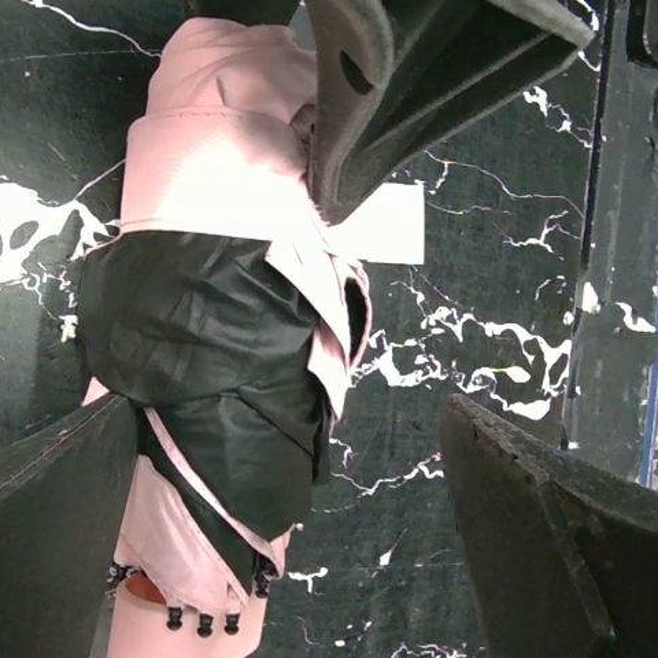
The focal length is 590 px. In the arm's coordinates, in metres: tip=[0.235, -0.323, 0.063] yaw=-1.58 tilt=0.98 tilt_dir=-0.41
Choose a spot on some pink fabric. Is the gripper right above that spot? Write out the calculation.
Pink fabric: pixel (217, 150)
Spot straight below the gripper: (284, 405)
Offset right in the image ~ -0.019 m
Offset up in the image ~ 0.060 m
Image right, in the arm's axes = (cos(yaw), sin(yaw)) = (cos(-1.58), sin(-1.58)) = (-0.009, -1.000)
Image up, in the arm's axes = (-sin(yaw), cos(yaw)) = (1.000, -0.009)
Move = offset right * image right + offset up * image up = -0.019 * (-0.009, -1.000) + 0.060 * (1.000, -0.009) = (0.060, 0.018) m
Target = tip + move = (0.235, -0.323) + (0.060, 0.018) = (0.295, -0.305) m
Distance to move = sqrt(0.060**2 + 0.018**2) = 0.063 m
Lined up (within 0.02 m)? 0.063 >= 0.02, so no
